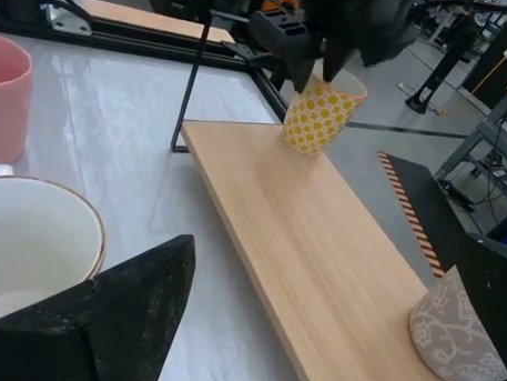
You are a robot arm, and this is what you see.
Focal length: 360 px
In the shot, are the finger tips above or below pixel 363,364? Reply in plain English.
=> In the shot, the finger tips are above pixel 363,364.
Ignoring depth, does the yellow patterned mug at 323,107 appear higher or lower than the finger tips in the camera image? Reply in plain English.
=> In the camera image, the yellow patterned mug at 323,107 appears higher than the finger tips.
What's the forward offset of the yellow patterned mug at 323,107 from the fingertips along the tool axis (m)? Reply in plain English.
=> Along where the gripper points, the separation between its tips and the yellow patterned mug at 323,107 is 0.346 m.
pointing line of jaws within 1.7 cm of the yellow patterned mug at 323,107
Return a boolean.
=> false
